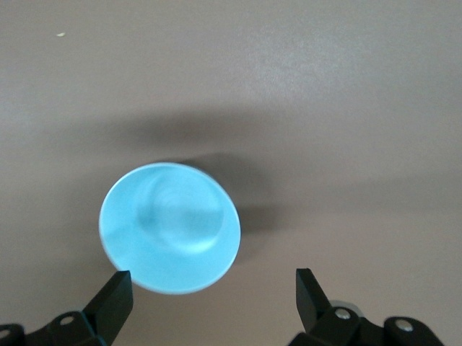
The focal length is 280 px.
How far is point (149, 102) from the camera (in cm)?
25.2
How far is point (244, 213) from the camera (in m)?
0.28
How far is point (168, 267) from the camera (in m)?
0.27
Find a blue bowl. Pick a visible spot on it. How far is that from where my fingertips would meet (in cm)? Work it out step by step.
Where the fingertips would meet: pixel (214, 275), depth ~ 16.4 cm
Blue bowl: pixel (170, 228), depth ~ 28.6 cm
Ahead = object depth - fingertip depth = 28.6 - 16.4 = 12.2 cm
Right of the fingertips ~ -5.3 cm
Down from the fingertips ~ -0.4 cm
Distance = sqrt(ahead**2 + right**2 + down**2) = sqrt(12.2**2 + (-5.3)**2 + (-0.4)**2) = 13.3 cm
